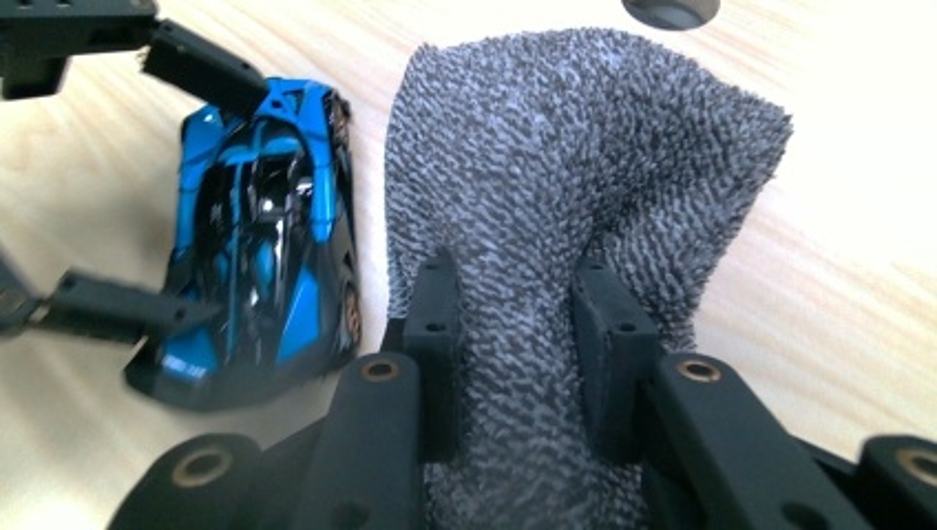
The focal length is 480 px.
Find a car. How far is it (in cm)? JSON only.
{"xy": [261, 259], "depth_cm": 16.2}
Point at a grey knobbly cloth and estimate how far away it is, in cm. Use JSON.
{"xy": [577, 149], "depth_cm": 9.0}
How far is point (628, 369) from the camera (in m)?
0.071
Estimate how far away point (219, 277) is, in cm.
16.2
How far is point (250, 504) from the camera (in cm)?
5.2
